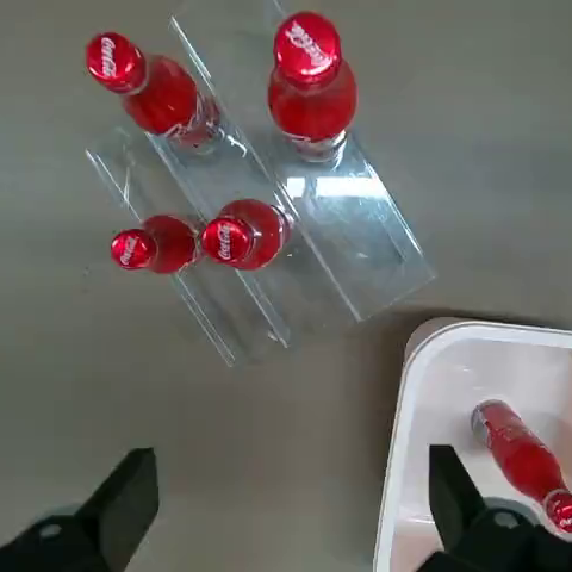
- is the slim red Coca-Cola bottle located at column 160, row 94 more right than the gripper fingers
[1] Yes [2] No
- [2]
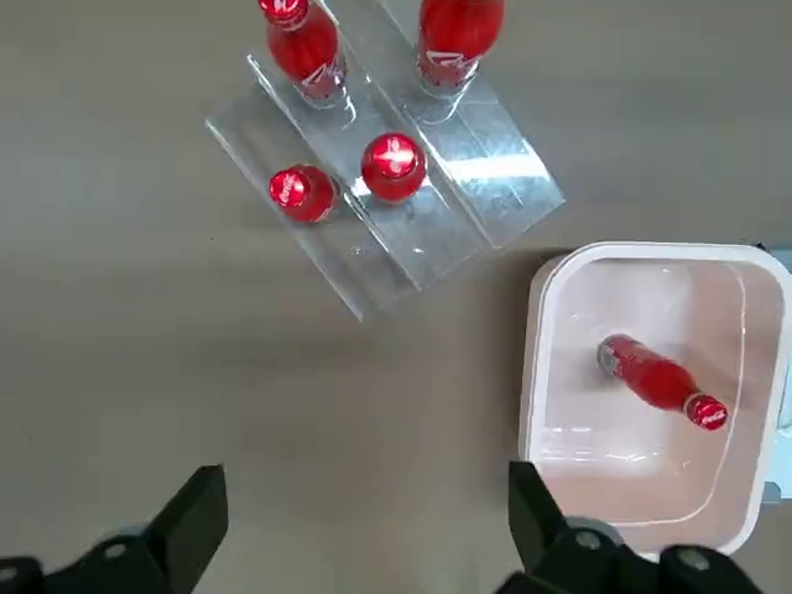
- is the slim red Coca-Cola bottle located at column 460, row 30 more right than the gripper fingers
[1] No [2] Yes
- [2]
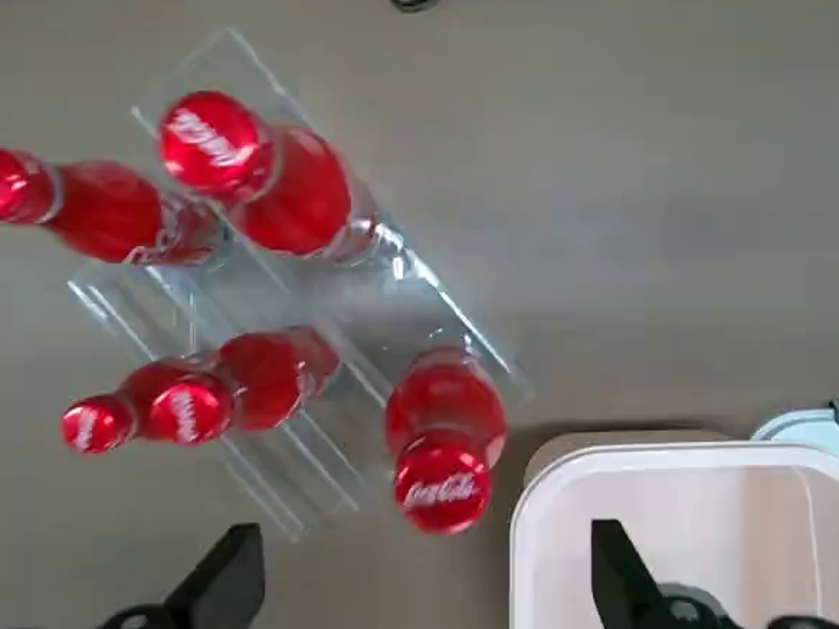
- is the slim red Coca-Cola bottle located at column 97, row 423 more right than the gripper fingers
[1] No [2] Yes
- [1]
